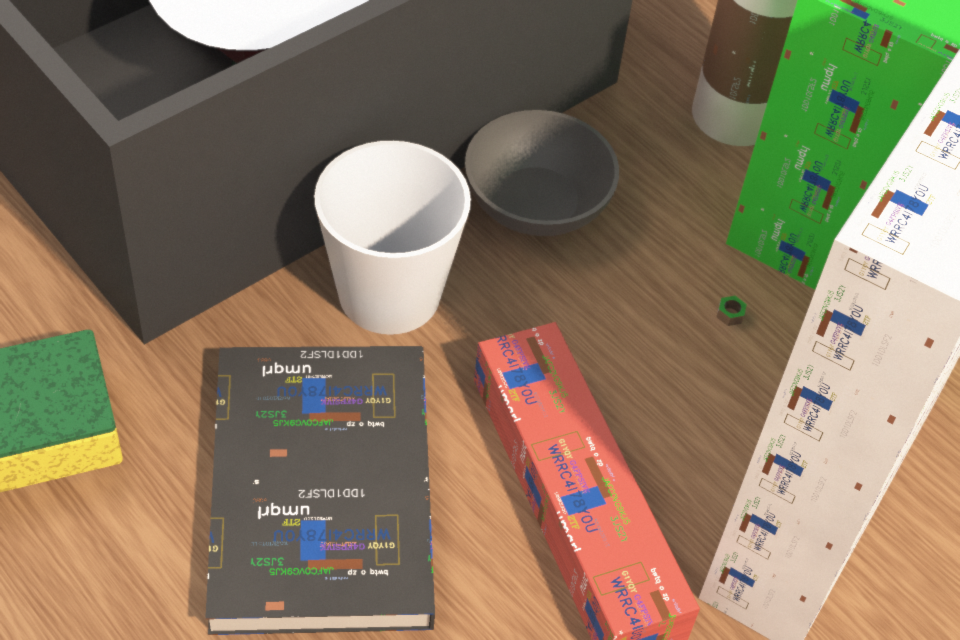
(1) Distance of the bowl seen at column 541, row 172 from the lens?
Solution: Estimated at 103.5cm.
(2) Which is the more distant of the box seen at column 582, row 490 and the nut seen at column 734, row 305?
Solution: It would be the nut.
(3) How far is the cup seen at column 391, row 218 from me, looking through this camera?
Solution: 96.4cm, roughly.
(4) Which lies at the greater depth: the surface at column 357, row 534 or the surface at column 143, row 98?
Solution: The surface at column 143, row 98, I'd say.
